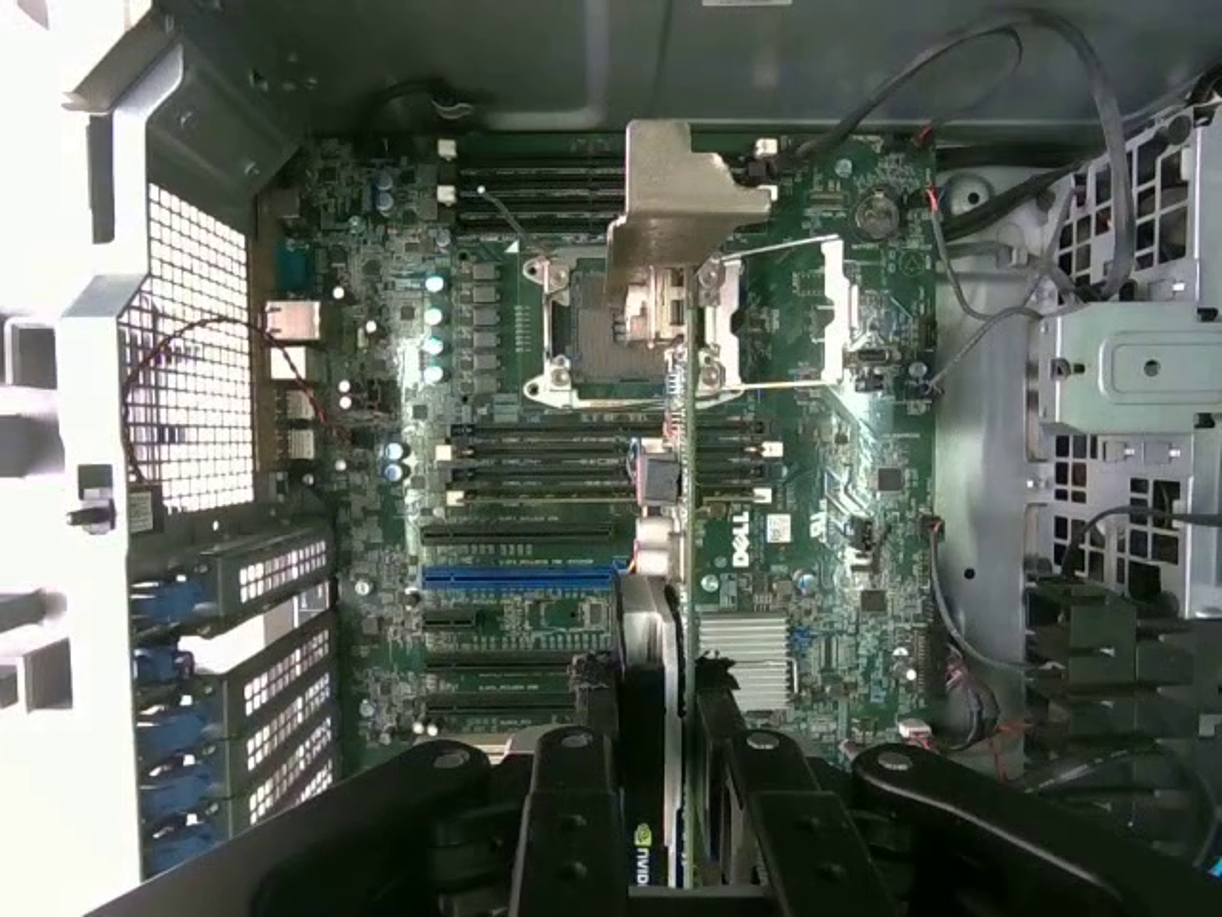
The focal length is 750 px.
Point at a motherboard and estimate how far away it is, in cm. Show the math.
Location: (489, 457)
Edges: (288, 455), (933, 445)
Size in the image = sqrt((933 - 288)**2 + (455 - 445)**2) = 645 px
Actual size ~ 29.7 cm
Distance from the camera = focal length * actual size / size in the image = 750 * 29.7 / 645 = 34.5 cm
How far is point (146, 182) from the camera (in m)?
0.22
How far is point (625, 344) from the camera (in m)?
0.35
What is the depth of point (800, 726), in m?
0.36
